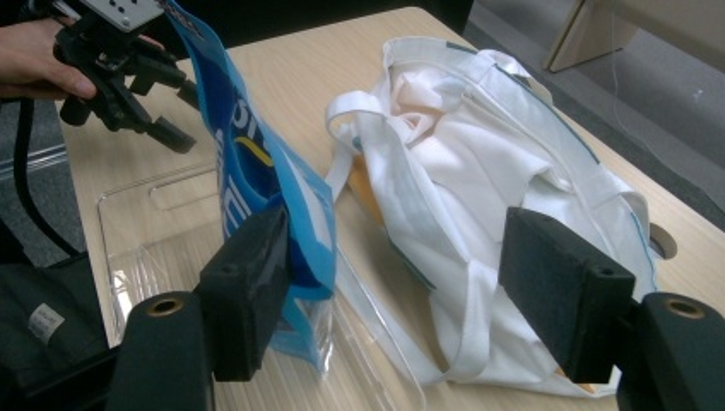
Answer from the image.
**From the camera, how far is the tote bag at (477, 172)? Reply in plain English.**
The tote bag at (477, 172) sits 0.393 meters from the camera.

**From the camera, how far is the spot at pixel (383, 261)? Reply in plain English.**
The spot at pixel (383, 261) sits 0.366 meters from the camera.

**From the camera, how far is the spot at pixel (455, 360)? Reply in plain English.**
The spot at pixel (455, 360) sits 0.248 meters from the camera.

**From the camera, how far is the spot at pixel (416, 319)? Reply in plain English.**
The spot at pixel (416, 319) sits 0.333 meters from the camera.

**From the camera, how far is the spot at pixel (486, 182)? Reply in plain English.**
The spot at pixel (486, 182) sits 0.387 meters from the camera.

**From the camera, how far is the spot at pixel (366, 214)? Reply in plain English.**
The spot at pixel (366, 214) sits 0.397 meters from the camera.

